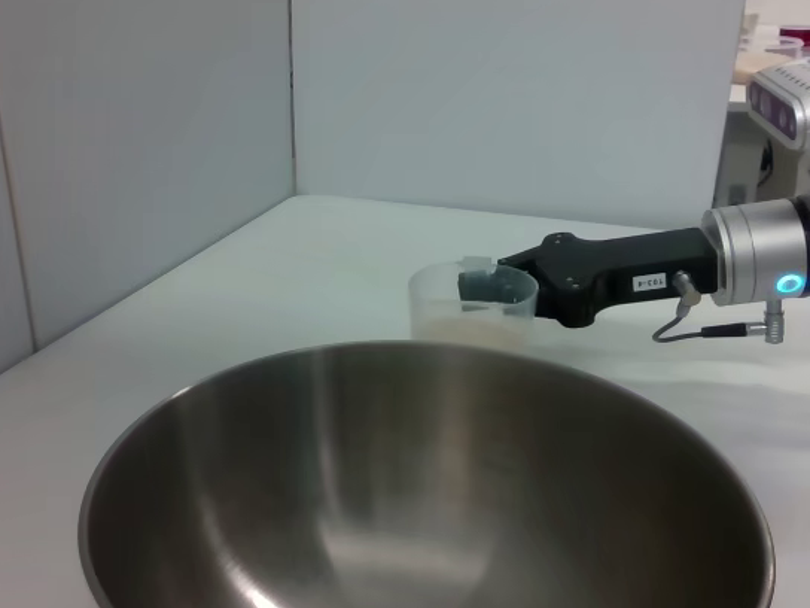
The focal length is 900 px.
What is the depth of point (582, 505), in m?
0.37
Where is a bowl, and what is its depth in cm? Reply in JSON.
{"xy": [365, 505], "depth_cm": 40.3}
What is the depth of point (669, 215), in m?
0.80
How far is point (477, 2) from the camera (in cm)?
78.5
